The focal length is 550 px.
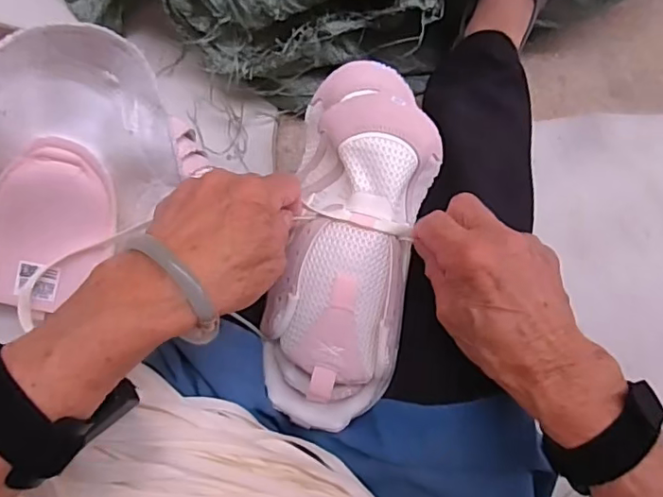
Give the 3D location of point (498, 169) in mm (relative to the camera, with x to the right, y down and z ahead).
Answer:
(143, -68, 469)

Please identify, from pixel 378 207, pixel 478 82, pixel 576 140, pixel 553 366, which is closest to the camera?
pixel 553 366

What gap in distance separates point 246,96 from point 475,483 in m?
0.530

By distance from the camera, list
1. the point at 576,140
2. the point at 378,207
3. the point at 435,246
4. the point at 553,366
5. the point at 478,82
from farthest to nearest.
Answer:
the point at 576,140 → the point at 478,82 → the point at 378,207 → the point at 435,246 → the point at 553,366

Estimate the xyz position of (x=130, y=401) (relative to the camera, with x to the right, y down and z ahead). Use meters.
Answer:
(-0.115, 0.087, 0.313)

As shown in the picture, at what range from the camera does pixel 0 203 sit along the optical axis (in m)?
0.328

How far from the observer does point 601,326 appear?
0.737m

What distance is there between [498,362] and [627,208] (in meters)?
0.562

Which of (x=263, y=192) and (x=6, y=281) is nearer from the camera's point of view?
(x=263, y=192)

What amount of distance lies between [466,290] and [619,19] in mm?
653

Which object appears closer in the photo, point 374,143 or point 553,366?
point 553,366

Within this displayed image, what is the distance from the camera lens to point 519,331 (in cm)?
28.6

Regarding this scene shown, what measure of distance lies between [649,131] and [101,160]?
710mm

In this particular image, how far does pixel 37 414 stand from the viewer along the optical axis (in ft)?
0.756

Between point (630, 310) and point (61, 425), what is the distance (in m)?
0.732

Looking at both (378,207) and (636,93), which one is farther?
(636,93)

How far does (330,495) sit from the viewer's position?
353 mm

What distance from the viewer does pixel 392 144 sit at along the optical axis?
0.355 metres

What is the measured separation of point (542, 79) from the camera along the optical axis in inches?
29.22

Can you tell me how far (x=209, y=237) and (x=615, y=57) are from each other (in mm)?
698

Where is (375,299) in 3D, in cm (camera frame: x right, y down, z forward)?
(2.8, 3.4, 35.7)

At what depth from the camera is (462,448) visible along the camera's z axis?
352 millimetres

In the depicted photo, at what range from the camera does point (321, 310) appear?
355mm
